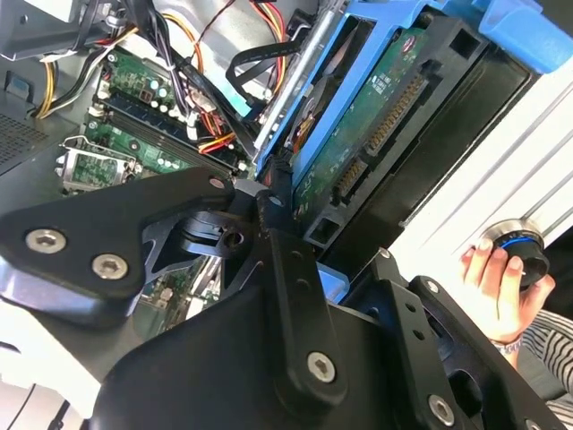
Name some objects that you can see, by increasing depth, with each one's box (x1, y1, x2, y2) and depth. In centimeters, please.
- green circuit board: [294, 29, 427, 224]; 11.1 cm
- green circuit board: [108, 50, 175, 109]; 32.8 cm
- green motherboard: [96, 49, 252, 176]; 33.6 cm
- green motherboard: [59, 116, 197, 192]; 35.8 cm
- green circuit board: [85, 117, 191, 174]; 37.0 cm
- green motherboard: [140, 256, 219, 335]; 44.1 cm
- green circuit board: [142, 268, 192, 302]; 45.4 cm

